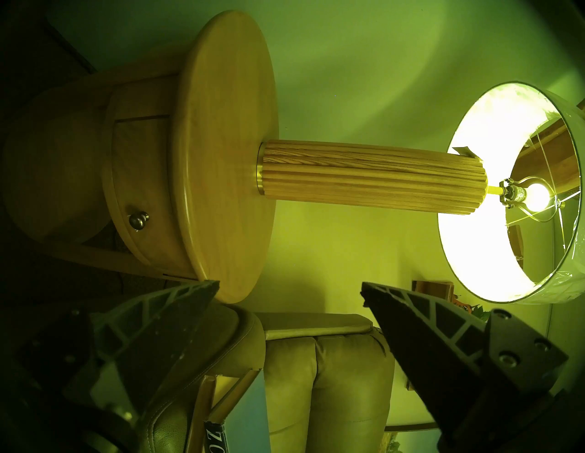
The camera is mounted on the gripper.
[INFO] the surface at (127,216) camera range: 23.6 centimetres
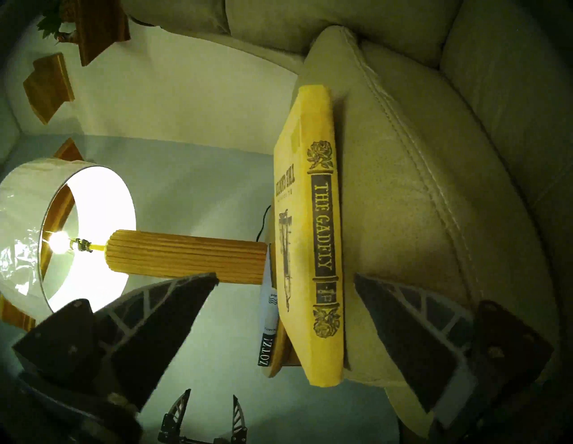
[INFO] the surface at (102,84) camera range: 90.6 centimetres
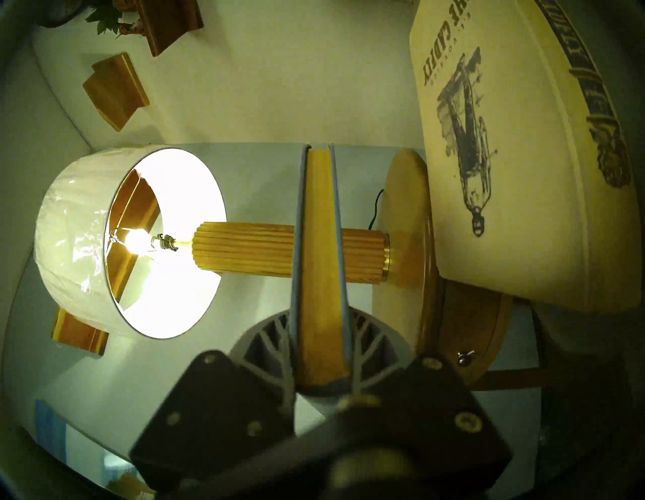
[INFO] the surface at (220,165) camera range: 124.4 centimetres
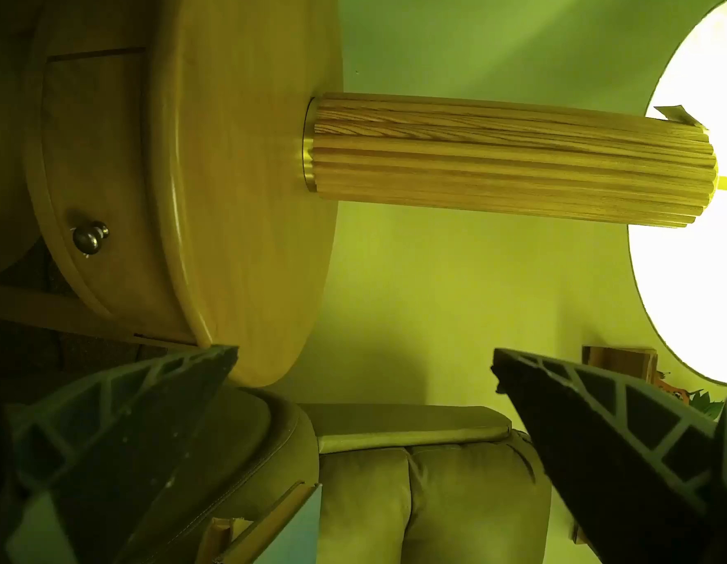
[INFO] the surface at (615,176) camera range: 36.1 centimetres
